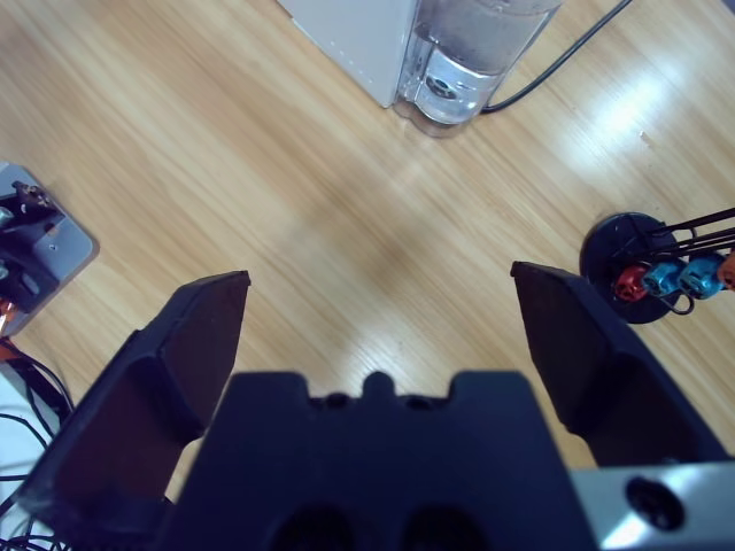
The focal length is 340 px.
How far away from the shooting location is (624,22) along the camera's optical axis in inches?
14.27

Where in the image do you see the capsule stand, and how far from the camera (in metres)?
(643, 258), 0.296 metres

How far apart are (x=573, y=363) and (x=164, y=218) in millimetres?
329

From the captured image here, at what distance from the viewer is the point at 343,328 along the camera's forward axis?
30.8cm

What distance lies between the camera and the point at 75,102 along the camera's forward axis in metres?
0.298

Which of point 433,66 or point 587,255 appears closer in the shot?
point 433,66

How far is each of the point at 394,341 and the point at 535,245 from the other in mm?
168

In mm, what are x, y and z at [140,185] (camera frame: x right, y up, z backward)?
(-209, 94, -299)

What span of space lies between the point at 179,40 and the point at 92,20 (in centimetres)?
8.7

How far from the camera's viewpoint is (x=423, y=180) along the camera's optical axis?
1.071ft

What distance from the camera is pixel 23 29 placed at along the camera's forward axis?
29.7 cm

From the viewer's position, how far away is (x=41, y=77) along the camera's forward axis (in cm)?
29.6

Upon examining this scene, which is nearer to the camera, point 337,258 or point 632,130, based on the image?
point 337,258

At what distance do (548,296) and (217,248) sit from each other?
282mm

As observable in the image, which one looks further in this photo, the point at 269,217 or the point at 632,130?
the point at 632,130

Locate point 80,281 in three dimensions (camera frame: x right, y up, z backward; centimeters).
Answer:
(-25.3, 0.8, -28.8)

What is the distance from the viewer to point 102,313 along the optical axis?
28.8 cm

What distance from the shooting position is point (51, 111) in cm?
29.5
